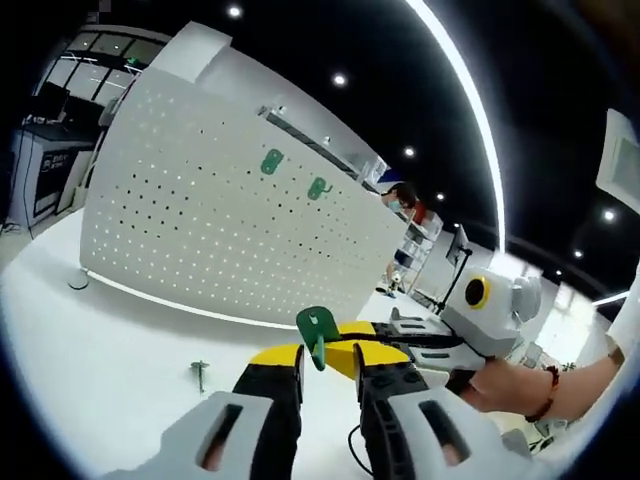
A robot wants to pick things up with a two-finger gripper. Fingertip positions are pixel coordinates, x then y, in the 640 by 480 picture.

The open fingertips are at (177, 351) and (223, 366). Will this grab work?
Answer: No

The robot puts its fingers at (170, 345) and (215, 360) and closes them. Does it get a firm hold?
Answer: No

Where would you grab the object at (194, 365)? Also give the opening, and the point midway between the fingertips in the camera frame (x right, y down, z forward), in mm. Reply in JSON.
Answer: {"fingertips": [[188, 374], [210, 368]], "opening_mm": 40, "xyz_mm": [-176, 178, 219]}

